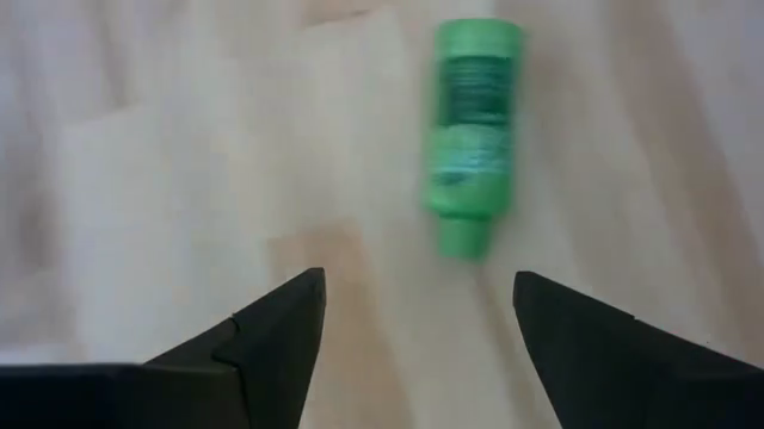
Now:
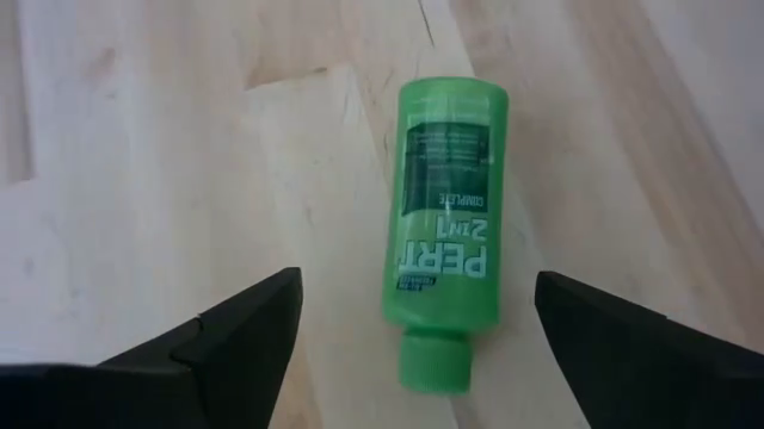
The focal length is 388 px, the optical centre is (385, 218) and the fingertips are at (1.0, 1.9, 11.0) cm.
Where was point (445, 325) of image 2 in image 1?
[471, 210]
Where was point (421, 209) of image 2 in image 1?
[455, 123]
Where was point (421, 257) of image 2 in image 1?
[455, 160]
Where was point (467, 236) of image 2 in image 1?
[490, 144]
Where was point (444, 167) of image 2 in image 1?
[472, 91]
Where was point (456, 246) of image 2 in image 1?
[481, 151]
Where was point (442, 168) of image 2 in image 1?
[470, 92]
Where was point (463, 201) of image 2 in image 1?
[487, 117]
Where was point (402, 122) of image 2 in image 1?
[438, 55]
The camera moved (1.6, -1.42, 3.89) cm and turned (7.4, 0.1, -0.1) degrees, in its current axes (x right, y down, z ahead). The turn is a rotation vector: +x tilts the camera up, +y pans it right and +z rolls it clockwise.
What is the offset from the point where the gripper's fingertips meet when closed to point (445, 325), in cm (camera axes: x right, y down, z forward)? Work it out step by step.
Match in image 1: (471, 210)
Lens distortion: small
Corrected for the turn = (471, 210) rotated by (-7.4, -0.1, 0.1) degrees = (471, 260)
Disparity in y = 260 - 325 = -65 px
Pixels from centre = 260 - 218 = 42 px
Depth = (focal length * move down - pixels from centre * move ahead) / disparity = (388 * (-1.42) - 42 * 3.89) / (-65) = (-550.96 - 163.38) / (-65) = -714.34 / (-65) = 11.0 cm
Right of the camera = (x - centre x) * depth / focal length = (445 - 385) * 11.0 / 388 = 1.7 cm
Down from the camera = (y - centre y) * depth / focal length = (325 - 218) * 11.0 / 388 = 3.0 cm
From the fingertips = (right, down, depth) - fingertips = (1.7, 3.0, 11.0) - (1.0, 1.9, 11.0) = (0.7, 1.1, 0.0) cm
Would closing now pinch that exact spot? maybe
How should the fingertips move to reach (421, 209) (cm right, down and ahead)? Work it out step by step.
Match in image 1: (455, 123)
Lens distortion: small
Corrected for the turn = (455, 123) rotated by (-7.4, -0.1, 0.1) degrees = (453, 175)
Disparity in y = 175 - 209 = -34 px
Pixels from centre = 175 - 218 = -43 px
Depth = (focal length * move down - pixels from centre * move ahead) / disparity = (388 * (-1.42) - (-43) * 3.89) / (-34) = (-550.96 - (-167.27)) / (-34) = -383.69 / (-34) = 11.3 cm
Right of the camera = (x - centre x) * depth / focal length = (421 - 385) * 11.3 / 388 = 1.0 cm
Down from the camera = (y - centre y) * depth / focal length = (209 - 218) * 11.3 / 388 = -0.3 cm
From the fingertips = (right, down, depth) - fingertips = (1.0, -0.3, 11.3) - (1.0, 1.9, 11.0) = (0.0, -2.2, 0.3) cm
Would closing now pinch that exact spot? no
